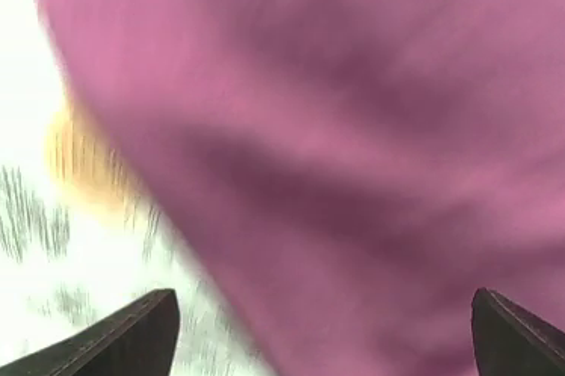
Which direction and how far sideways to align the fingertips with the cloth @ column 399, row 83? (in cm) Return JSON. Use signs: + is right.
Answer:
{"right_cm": 2.2}
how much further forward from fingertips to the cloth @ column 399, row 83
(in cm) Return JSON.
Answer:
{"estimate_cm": 6.7}
